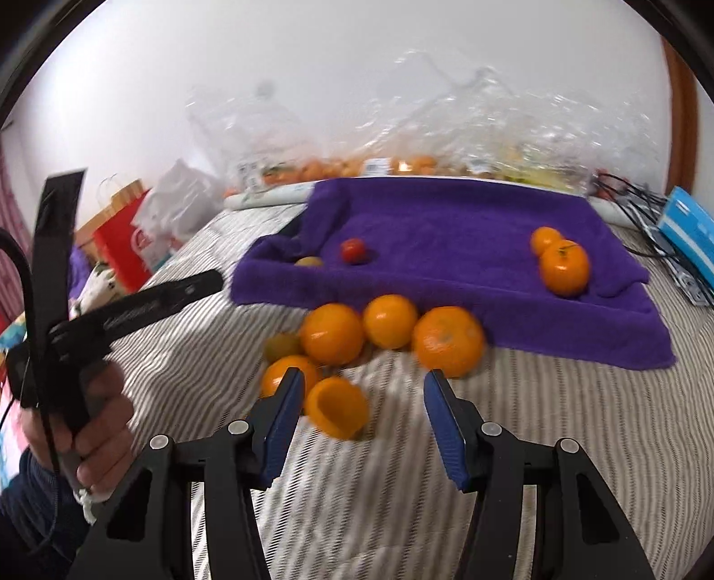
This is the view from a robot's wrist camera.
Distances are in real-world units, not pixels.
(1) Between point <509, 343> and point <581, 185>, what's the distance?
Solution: 10 inches.
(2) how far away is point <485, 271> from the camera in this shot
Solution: 8 inches.
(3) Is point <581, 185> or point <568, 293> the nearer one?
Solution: Point <568, 293>.
